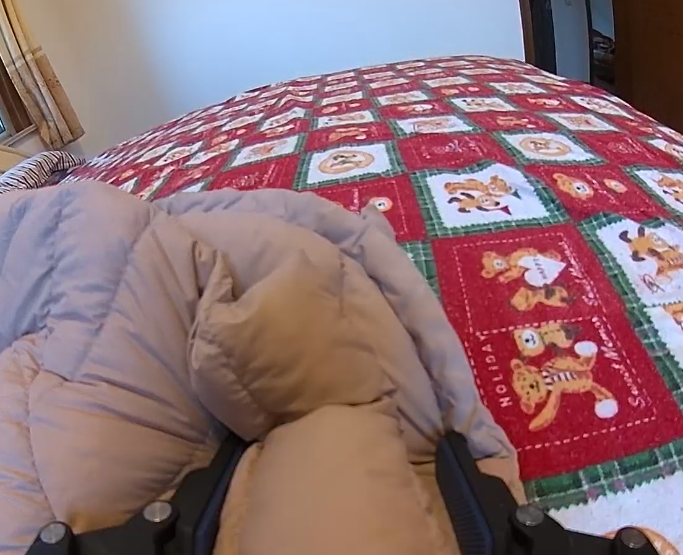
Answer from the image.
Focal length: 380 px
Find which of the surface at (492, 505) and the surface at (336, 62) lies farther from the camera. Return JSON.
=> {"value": "surface at (336, 62)"}
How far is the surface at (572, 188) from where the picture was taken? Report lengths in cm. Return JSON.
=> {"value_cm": 24.0}
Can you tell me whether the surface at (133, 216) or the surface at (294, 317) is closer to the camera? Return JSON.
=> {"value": "surface at (294, 317)"}
